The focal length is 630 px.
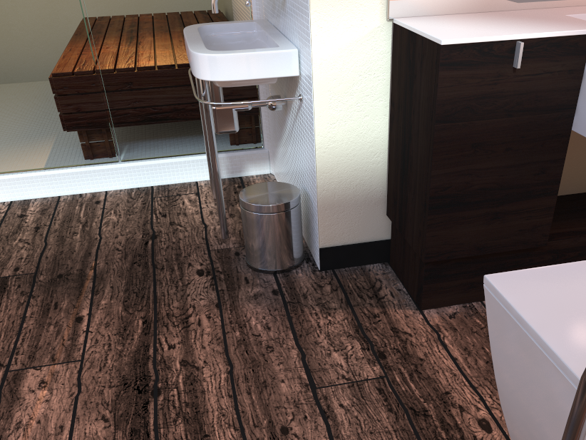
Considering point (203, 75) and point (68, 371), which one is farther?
point (203, 75)

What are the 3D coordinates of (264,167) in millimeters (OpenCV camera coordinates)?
(-141, -259, 3160)

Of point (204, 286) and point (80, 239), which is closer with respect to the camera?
point (204, 286)

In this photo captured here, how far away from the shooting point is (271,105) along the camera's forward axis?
244 centimetres

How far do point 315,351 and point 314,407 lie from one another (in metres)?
0.24

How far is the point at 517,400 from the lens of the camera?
98cm

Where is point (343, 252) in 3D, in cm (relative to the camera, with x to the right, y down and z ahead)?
(18, 12, 227)

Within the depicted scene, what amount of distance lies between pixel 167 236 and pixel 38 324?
0.68 meters

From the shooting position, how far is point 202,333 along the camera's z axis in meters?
1.98

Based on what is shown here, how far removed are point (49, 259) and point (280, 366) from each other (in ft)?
3.76

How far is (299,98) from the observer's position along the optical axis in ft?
6.98

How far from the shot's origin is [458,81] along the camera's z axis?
1.64 metres

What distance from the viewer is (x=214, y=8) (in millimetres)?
2250

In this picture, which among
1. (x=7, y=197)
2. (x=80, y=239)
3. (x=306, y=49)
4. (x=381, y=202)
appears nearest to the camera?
(x=306, y=49)

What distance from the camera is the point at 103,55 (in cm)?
281

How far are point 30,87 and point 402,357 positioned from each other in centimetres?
200

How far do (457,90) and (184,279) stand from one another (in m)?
1.17

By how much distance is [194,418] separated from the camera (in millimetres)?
1648

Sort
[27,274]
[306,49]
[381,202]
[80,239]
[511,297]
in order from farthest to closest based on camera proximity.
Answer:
[80,239] > [27,274] > [381,202] > [306,49] > [511,297]

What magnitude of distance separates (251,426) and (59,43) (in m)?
1.92

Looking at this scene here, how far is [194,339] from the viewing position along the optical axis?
1956 millimetres

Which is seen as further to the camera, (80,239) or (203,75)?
(80,239)

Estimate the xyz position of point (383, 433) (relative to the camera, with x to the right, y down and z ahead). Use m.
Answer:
(0.23, 0.54, 1.56)
